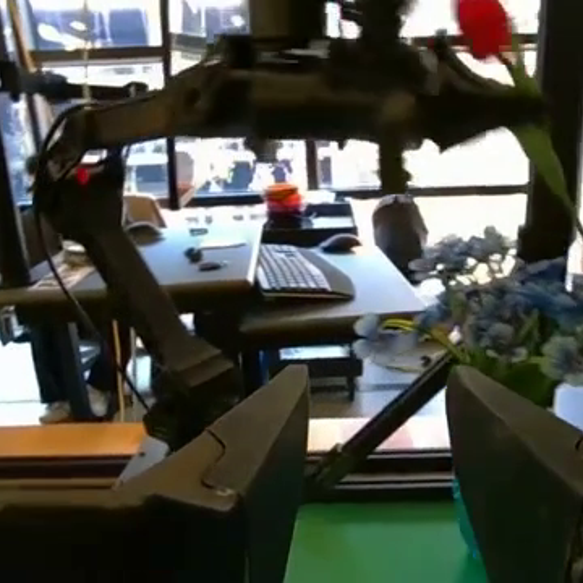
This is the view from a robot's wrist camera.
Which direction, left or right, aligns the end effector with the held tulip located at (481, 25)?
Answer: right
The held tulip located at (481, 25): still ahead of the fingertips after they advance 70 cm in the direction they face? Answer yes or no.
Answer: no
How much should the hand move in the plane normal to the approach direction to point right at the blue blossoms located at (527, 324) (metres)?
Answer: right by 0.120 m; down by 0.084 m
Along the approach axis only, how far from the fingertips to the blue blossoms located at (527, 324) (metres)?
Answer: 0.233 m
